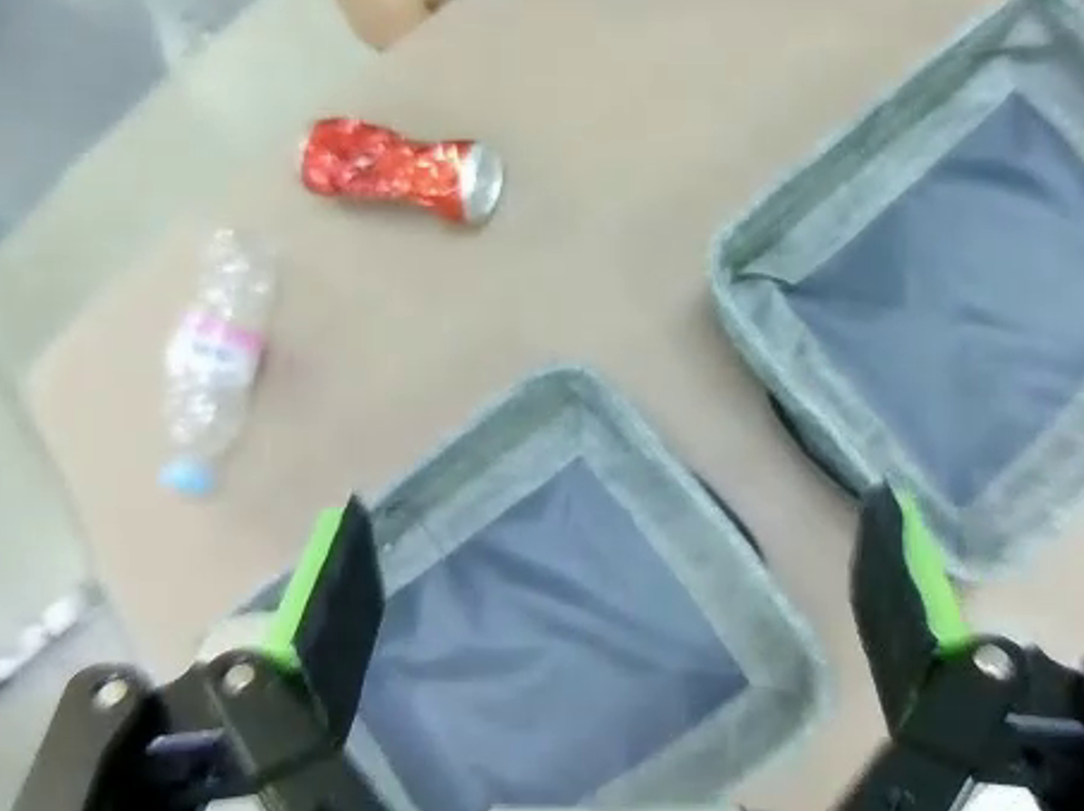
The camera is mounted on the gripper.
Moving the bottle @ x=214, y=350 which way, right or left, would make it more off-centre in the picture?

left

Going by the picture, should the bottle @ x=214, y=350 be shifted right or left to make it more off-centre?

left

